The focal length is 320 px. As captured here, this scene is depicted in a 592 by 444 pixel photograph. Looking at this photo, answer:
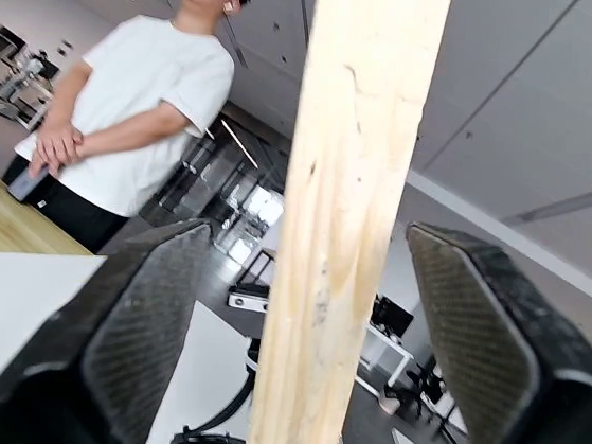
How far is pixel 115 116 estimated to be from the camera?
3.287ft

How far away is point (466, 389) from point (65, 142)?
1.158 metres

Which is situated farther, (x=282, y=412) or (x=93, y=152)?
(x=93, y=152)

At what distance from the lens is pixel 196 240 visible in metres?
0.090

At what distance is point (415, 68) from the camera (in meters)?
0.107

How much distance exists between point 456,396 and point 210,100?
3.648ft

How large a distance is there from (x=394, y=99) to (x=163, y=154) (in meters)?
1.063

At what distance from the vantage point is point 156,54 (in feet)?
3.386

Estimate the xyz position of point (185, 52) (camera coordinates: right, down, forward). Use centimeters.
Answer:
(-35.0, -54.2, 104.3)

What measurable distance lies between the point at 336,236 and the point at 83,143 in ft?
3.566

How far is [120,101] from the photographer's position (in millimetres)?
1004

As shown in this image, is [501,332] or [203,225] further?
[203,225]

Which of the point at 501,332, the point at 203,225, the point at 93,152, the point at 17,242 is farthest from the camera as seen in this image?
the point at 93,152

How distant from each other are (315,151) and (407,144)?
3.3 cm

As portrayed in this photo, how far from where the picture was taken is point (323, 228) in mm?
108

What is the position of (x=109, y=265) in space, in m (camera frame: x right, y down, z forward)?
(-0.037, 0.009, 0.067)

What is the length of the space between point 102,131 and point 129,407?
1103 millimetres

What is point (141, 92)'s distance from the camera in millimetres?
1009

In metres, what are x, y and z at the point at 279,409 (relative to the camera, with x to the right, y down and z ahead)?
(-0.006, 0.068, 0.117)

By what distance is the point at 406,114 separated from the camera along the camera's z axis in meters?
0.108

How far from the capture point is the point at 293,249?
4.19 inches

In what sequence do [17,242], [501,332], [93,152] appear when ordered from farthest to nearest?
[93,152], [17,242], [501,332]

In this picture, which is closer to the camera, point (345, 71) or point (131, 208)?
point (345, 71)
